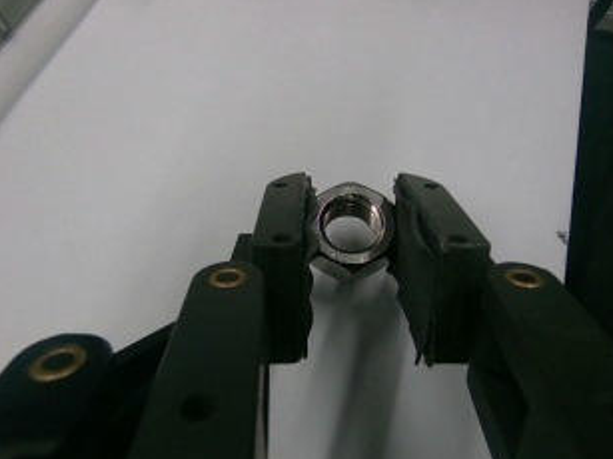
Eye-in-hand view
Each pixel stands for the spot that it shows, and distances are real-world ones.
The spot at pixel <562, 10> and the spot at pixel <298, 350> sit about 0.15 metres from each other.
From where the picture was taken, the steel hex nut located at <352, 230> is about 0.11 metres away.
Measured from the camera, the spot at pixel <42, 48> is 0.16 metres away.
Relative to the camera, the spot at pixel <344, 40> sits at a depth of 0.15 metres.
Going straight from the spot at pixel <344, 40> to the steel hex nut located at <352, 230> covers 0.08 metres.
